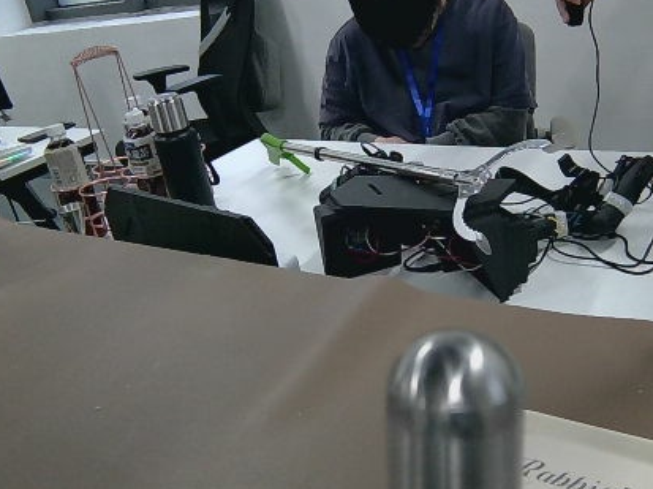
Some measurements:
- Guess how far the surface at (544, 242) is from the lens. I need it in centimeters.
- 103.1cm
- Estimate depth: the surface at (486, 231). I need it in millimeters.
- 856mm
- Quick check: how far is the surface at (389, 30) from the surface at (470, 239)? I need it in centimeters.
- 89.3cm
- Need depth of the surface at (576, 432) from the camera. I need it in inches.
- 20.5in
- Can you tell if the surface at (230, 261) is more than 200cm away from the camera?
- no
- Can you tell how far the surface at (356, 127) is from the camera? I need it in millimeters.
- 1824mm
